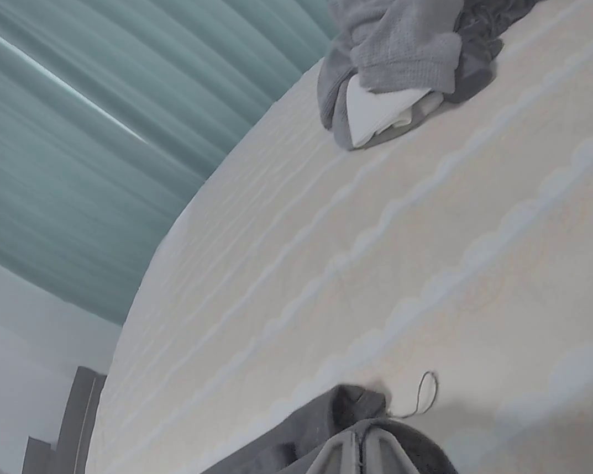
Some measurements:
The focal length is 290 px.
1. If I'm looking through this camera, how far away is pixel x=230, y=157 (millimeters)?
1147 millimeters
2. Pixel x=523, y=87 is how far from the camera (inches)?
6.7 inches
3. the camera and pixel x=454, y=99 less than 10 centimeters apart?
No
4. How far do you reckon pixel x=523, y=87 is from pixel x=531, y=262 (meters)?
0.160 meters
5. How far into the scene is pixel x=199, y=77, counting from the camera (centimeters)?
134.7 centimeters
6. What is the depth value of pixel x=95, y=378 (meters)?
1.917 meters
